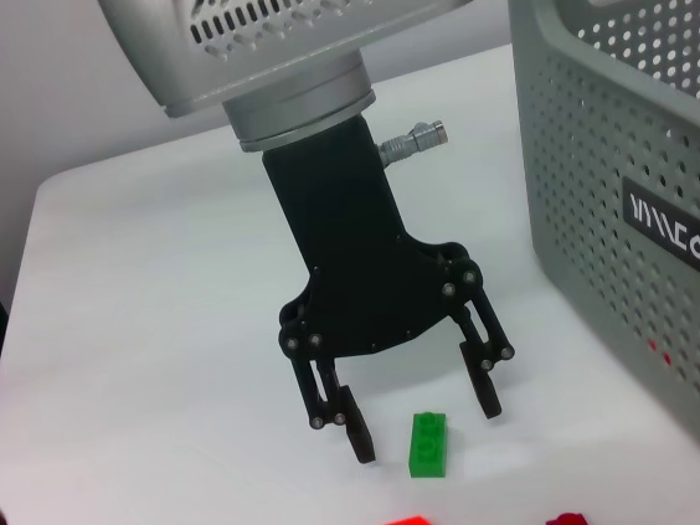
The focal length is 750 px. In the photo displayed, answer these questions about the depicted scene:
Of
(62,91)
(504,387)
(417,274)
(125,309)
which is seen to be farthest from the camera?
(62,91)

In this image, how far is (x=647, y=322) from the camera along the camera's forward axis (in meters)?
0.330

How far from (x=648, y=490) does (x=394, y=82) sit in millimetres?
515

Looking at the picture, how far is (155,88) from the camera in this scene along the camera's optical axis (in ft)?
0.844

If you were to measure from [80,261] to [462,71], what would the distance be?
0.397 m

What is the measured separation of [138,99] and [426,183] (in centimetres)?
31.8

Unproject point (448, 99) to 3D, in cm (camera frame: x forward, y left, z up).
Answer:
(68.2, -9.0, 14.8)

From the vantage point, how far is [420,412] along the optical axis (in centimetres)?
37.9

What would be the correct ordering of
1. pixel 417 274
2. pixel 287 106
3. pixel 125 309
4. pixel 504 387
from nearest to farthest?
pixel 287 106
pixel 417 274
pixel 504 387
pixel 125 309

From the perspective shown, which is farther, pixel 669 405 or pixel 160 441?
pixel 160 441

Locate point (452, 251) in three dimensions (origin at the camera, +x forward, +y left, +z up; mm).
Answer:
(332, -45, 5)

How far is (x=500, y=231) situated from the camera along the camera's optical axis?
494mm

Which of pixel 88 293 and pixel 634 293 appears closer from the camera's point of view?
pixel 634 293

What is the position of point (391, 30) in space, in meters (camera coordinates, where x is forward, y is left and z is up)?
(0.254, -0.014, 0.078)

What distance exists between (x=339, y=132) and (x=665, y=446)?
19.9cm

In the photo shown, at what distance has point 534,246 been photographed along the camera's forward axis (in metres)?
0.448

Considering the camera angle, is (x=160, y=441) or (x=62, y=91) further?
(x=62, y=91)

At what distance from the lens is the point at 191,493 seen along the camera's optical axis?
367 millimetres

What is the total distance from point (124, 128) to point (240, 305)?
1.078 feet

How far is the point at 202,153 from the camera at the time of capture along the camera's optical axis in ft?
2.281

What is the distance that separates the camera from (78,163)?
738 millimetres

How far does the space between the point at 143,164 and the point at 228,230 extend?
0.178 metres

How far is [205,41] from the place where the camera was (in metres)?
0.246
